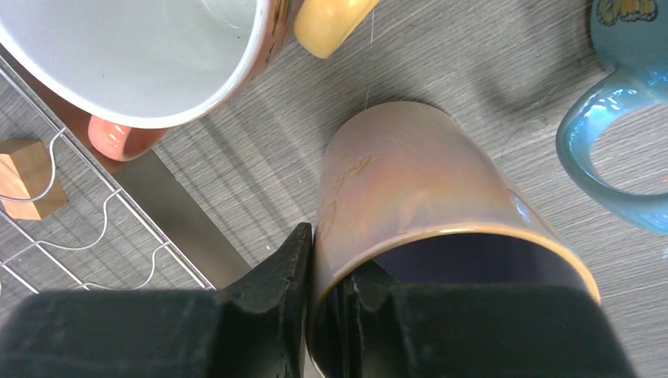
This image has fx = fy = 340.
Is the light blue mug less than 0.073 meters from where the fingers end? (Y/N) N
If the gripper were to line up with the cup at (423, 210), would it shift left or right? right
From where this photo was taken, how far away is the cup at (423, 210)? 0.089 meters
